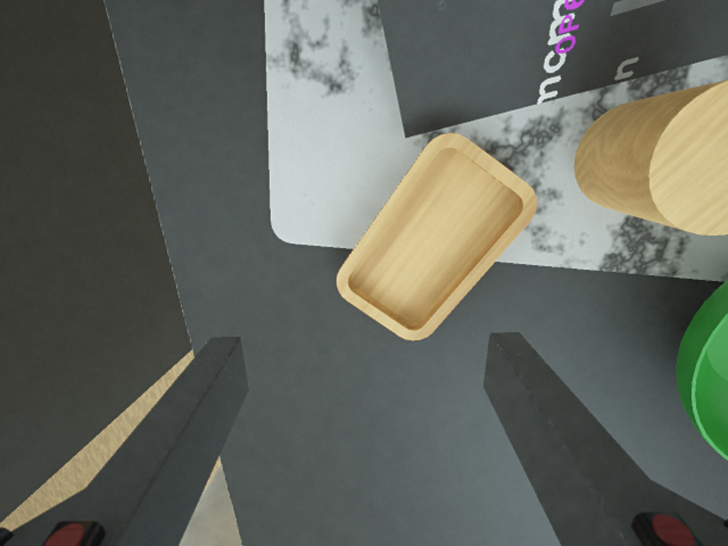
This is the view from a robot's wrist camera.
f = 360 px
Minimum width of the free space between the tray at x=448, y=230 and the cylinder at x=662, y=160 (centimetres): 2 centimeters
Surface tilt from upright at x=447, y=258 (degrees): 90 degrees
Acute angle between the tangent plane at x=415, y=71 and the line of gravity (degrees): 48 degrees
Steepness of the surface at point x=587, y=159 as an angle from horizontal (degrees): 90 degrees
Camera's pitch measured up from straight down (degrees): 20 degrees
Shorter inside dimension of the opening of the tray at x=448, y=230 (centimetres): 4 centimeters
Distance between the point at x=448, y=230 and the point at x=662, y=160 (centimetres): 7 centimeters
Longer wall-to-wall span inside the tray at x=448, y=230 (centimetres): 7 centimeters
